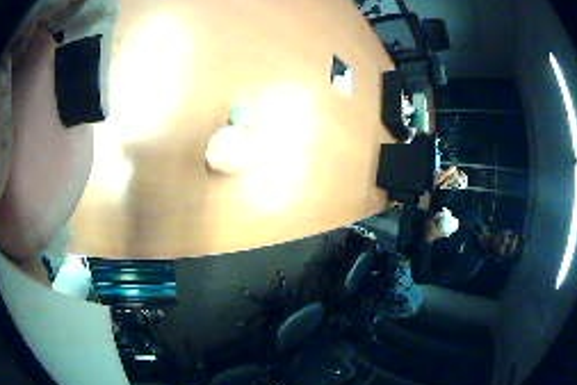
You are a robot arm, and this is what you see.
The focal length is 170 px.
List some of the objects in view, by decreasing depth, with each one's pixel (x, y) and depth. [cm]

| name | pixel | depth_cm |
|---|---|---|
| gray chair | [356, 276] | 163.1 |
| white round object | [229, 149] | 32.1 |

